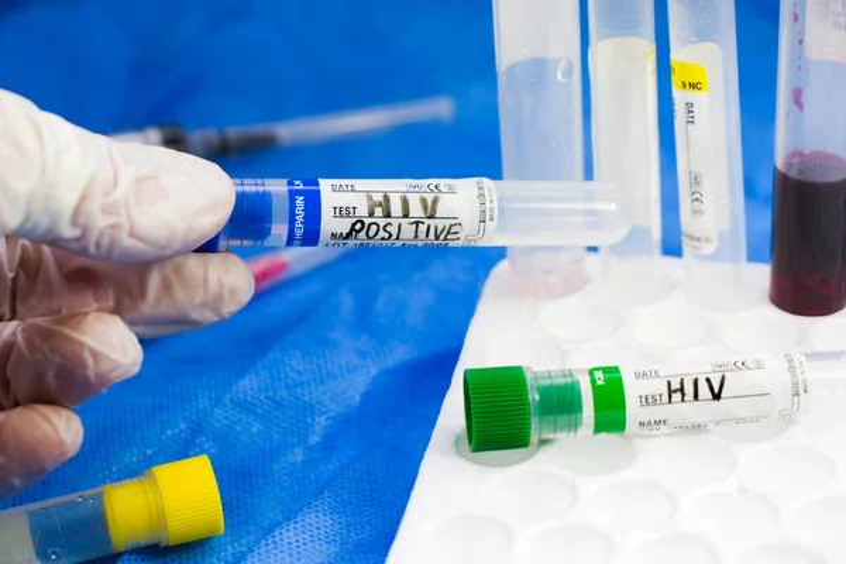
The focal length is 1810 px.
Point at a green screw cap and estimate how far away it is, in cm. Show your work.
Position in the image: (497, 409)
Edge pixels: (492, 368), (501, 449)
Apparent size = sqrt((501 - 492)^2 + (449 - 368)^2) = 81 px
True size: about 1.5 cm
Depth = focal length * true size / apparent size = 1810 * 1.5 / 81 = 33.5 cm
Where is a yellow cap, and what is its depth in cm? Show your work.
Position in the image: (165, 506)
Edge pixels: (107, 522), (217, 491)
Apparent size = sqrt((217 - 107)^2 + (522 - 491)^2) = 114 px
True size: about 2.1 cm
Depth = focal length * true size / apparent size = 1810 * 2.1 / 114 = 33.3 cm
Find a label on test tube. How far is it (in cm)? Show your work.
Position in the image: (694, 394)
Edge pixels: (587, 405), (807, 385)
Apparent size = sqrt((807 - 587)^2 + (405 - 385)^2) = 221 px
True size: about 4.1 cm
Depth = focal length * true size / apparent size = 1810 * 4.1 / 221 = 33.6 cm
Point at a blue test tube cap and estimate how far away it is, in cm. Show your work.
Position in the image: (246, 222)
Edge pixels: (195, 251), (272, 198)
Apparent size = sqrt((272 - 195)^2 + (251 - 198)^2) = 93 px
True size: about 1.8 cm
Depth = focal length * true size / apparent size = 1810 * 1.8 / 93 = 35.0 cm
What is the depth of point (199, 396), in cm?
39.7
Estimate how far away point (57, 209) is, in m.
0.309
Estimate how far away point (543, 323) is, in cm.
38.8
